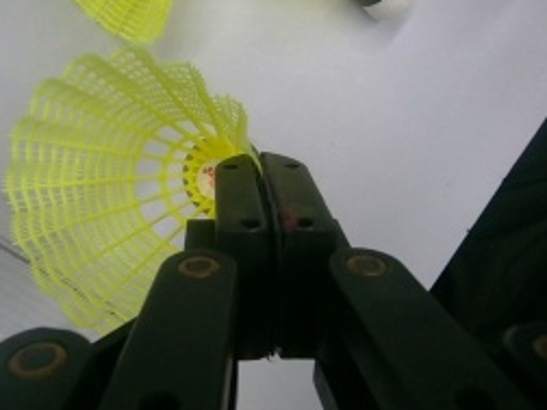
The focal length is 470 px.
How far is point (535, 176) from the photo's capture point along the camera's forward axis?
0.354 m

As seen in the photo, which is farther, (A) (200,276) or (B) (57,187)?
(B) (57,187)

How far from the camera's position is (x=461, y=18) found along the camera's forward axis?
0.272 m

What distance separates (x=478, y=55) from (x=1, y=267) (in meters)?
0.274

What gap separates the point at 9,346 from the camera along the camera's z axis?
0.194ft

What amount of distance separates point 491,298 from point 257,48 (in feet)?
0.764

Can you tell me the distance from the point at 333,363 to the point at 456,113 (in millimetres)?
226

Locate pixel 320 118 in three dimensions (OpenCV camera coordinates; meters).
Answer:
(0.023, -0.045, 0.250)

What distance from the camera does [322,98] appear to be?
0.250 metres

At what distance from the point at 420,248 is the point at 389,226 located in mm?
24

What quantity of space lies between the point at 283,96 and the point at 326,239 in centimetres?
16.5

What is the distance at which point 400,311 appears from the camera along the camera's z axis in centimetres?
7.0

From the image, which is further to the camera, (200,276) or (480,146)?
(480,146)

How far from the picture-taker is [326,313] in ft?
0.275

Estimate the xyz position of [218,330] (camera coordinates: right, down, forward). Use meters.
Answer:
(-0.008, 0.017, 0.064)

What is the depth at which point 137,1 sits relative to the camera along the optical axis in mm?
214

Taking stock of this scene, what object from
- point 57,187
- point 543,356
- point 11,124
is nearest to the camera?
point 543,356

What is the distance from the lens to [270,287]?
9.0cm

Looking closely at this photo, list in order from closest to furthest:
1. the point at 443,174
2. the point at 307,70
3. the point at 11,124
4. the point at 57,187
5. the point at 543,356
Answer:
the point at 543,356
the point at 57,187
the point at 11,124
the point at 307,70
the point at 443,174

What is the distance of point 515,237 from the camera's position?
34.3cm

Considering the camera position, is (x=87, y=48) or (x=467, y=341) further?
(x=87, y=48)

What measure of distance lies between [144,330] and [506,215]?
1.091 feet

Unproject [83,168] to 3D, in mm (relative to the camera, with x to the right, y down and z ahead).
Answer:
(-65, -13, 156)
